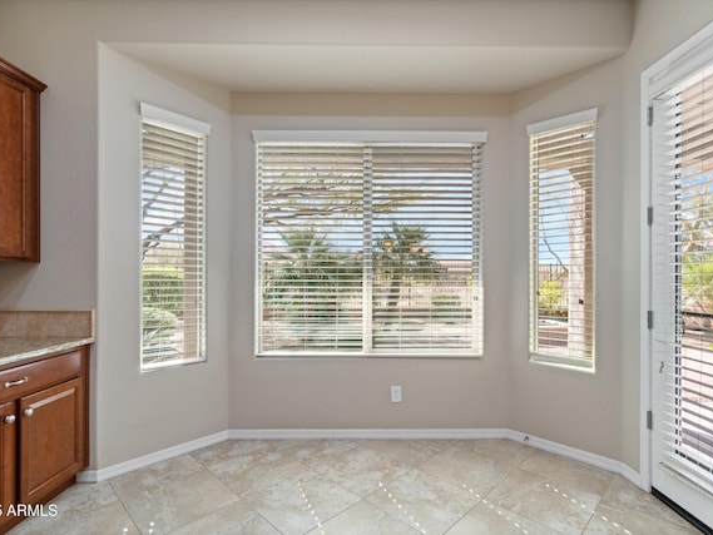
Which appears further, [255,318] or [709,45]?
[255,318]

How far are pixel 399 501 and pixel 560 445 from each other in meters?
1.31

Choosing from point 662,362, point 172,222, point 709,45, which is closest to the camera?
point 709,45

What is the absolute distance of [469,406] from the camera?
2842 millimetres

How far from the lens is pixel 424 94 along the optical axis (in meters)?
2.82

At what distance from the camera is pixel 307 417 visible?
2.86 meters

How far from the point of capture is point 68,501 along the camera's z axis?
2103 millimetres

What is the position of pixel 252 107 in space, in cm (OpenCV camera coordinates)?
(-79, -122, 287)

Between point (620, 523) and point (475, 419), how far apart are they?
1084 millimetres

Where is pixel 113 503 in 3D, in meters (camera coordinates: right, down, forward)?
(-1.32, 1.29, 2.08)

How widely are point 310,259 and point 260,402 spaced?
116 cm

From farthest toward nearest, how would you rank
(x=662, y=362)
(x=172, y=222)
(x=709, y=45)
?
(x=172, y=222) → (x=662, y=362) → (x=709, y=45)

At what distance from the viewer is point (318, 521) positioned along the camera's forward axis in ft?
6.24

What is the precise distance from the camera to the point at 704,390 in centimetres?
181

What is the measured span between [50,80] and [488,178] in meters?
2.93

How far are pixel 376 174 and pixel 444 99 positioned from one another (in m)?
0.76

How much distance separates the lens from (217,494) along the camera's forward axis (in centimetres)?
214

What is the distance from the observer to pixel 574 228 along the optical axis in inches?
99.4

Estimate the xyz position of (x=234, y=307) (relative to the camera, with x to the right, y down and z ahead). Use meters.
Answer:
(-0.92, 0.30, 2.88)

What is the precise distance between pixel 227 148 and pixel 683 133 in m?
2.88

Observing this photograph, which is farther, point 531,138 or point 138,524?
point 531,138

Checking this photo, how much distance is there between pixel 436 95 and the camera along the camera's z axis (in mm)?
2817

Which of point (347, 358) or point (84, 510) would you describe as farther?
point (347, 358)
